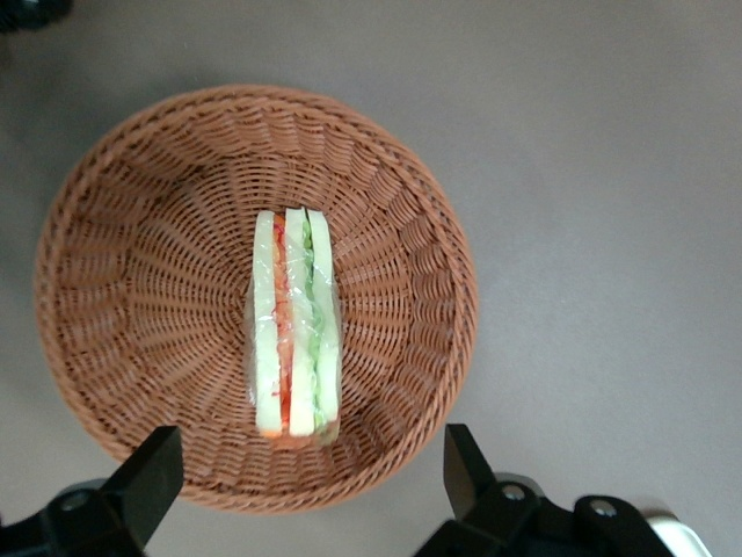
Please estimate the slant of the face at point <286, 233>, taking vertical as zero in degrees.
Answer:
50°.
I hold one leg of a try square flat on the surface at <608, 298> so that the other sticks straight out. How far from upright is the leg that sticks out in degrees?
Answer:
0°.
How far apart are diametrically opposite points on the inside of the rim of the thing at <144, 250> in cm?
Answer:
27.2 centimeters.
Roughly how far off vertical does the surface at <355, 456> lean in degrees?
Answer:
28°.
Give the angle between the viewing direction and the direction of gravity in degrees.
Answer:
9°.
